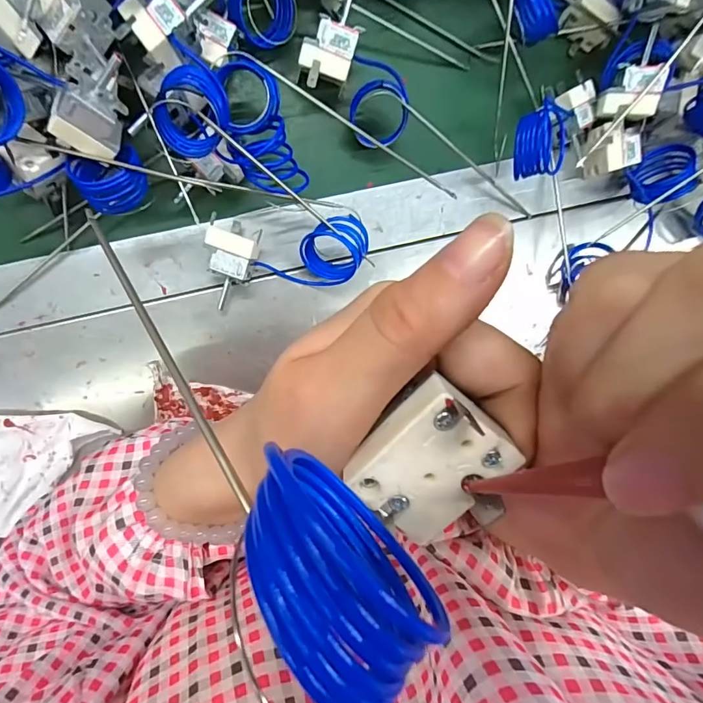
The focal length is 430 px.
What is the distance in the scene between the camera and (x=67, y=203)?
306 millimetres

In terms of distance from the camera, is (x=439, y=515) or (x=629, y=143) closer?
(x=439, y=515)

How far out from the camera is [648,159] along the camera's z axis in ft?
1.33

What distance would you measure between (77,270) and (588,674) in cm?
38.0

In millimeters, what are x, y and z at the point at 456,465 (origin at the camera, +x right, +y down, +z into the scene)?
(25, 29, 107)

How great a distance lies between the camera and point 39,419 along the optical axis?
1.014ft

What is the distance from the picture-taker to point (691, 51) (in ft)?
1.23

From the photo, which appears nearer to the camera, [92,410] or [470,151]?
[92,410]

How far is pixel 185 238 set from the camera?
0.34 meters

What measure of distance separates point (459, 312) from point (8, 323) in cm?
35.6

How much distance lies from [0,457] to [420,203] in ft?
1.29

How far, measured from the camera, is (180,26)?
26.5 cm

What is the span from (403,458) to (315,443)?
22mm

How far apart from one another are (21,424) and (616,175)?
52.6cm

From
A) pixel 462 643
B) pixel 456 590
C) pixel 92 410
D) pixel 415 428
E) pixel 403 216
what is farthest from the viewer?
pixel 403 216

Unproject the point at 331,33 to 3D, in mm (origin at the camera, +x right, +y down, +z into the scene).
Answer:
(-17, -213, 317)

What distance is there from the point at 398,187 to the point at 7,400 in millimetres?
352

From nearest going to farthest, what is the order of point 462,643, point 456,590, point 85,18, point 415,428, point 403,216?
point 415,428 → point 462,643 → point 456,590 → point 85,18 → point 403,216

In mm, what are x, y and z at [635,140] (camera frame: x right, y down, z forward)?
(214, -158, 378)

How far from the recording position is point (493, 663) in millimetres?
131

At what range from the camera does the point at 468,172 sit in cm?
37.6

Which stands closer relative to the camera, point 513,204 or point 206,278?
point 206,278

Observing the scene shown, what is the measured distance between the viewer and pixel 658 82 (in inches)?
13.93
